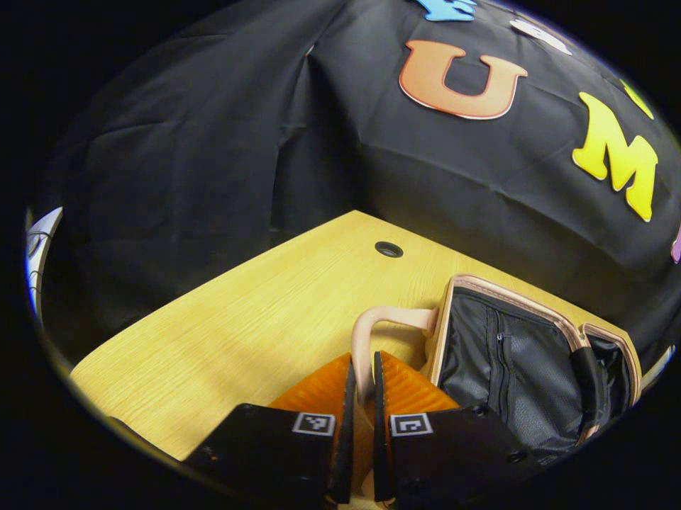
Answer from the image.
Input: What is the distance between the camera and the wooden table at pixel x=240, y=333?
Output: about 19.6 cm
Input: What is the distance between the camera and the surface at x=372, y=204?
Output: about 51.3 cm
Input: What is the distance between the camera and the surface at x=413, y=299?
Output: about 29.5 cm
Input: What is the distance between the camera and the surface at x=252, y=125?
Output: about 39.1 cm
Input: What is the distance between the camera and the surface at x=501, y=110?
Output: about 27.8 cm
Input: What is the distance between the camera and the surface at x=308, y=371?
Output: about 18.0 cm
